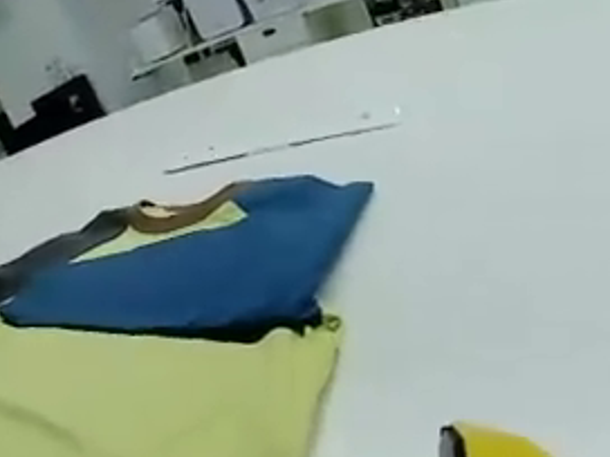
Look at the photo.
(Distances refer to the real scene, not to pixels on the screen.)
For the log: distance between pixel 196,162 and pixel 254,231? about 9.9 inches
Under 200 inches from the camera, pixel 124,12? yep
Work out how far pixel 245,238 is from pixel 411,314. about 5.8 inches
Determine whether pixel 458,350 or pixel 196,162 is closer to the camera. pixel 458,350
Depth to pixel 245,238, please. about 13.3 inches
